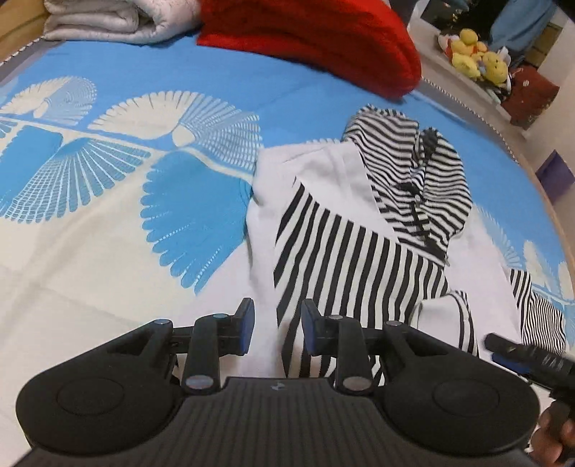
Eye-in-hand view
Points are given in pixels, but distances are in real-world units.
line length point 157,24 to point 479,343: 84.6 centimetres.
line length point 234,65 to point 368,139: 31.7 centimetres.
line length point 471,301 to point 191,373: 37.9 centimetres.
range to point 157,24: 40.9 centimetres.
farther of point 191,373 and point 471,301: Point 471,301.
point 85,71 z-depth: 35.4 centimetres.
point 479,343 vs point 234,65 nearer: Point 479,343.
